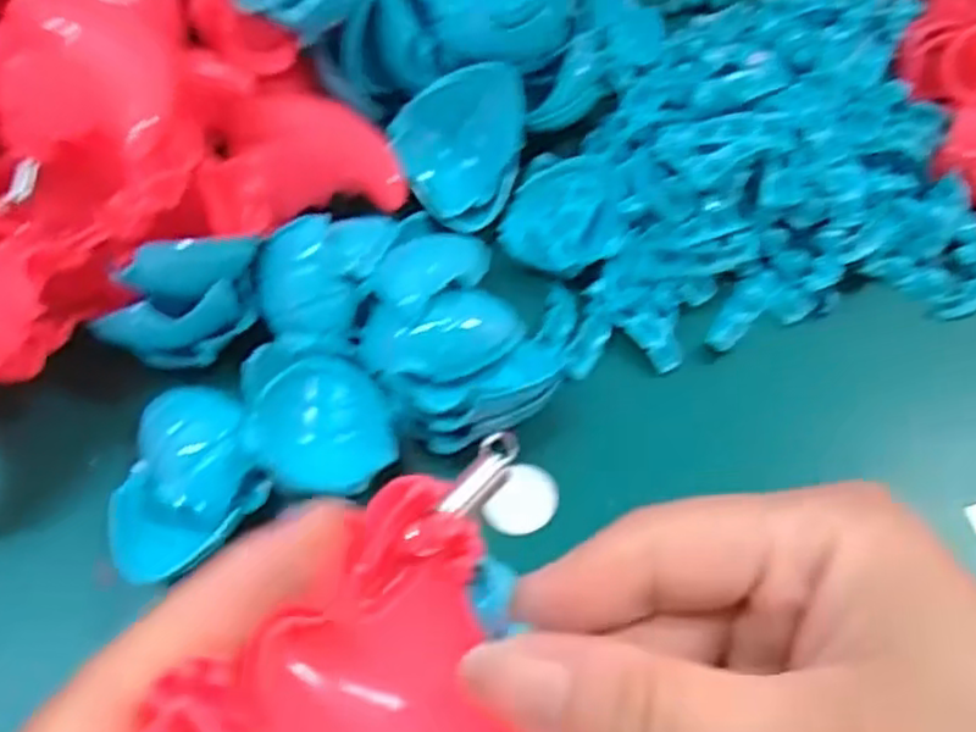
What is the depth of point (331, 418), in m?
0.230
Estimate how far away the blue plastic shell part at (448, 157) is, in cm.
28.1
